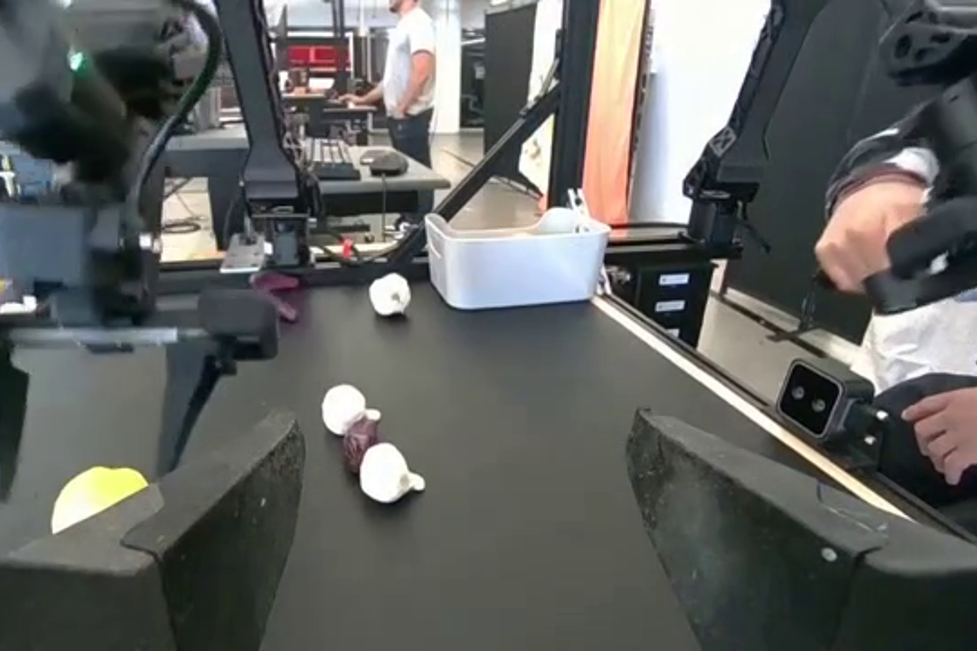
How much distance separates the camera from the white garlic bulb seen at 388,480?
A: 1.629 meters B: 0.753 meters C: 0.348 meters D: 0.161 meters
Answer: C
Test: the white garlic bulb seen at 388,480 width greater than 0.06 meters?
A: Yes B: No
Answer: B
